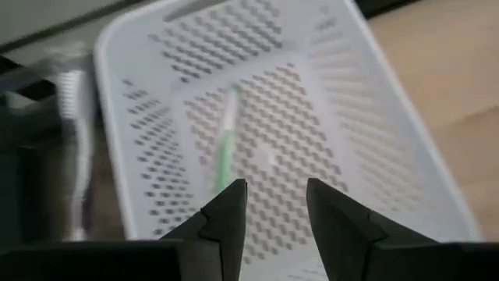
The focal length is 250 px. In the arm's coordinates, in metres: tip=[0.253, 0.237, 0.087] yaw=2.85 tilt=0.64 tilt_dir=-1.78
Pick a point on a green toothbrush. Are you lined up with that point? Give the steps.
Green toothbrush: at (224, 152)
Spot straight below the gripper: (272, 200)
Offset right in the image ≈ -0.039 m
Offset up in the image ≈ 0.039 m
Image right, in the arm's axes = (cos(yaw), sin(yaw)) = (cos(2.85), sin(2.85)) = (-0.958, 0.287)
Image up, in the arm's axes = (-sin(yaw), cos(yaw)) = (-0.287, -0.958)
Move = offset right × image right + offset up × image up = -0.039 × (-0.958, 0.287) + 0.039 × (-0.287, -0.958) = (0.026, -0.049) m
Target = tip + move = (0.253, 0.237) + (0.026, -0.049) = (0.279, 0.188) m
Length of the move = √(0.026² + (-0.049)²) = 0.055 m
Lined up (within 0.02 m)? 0.055 ≥ 0.02, so no
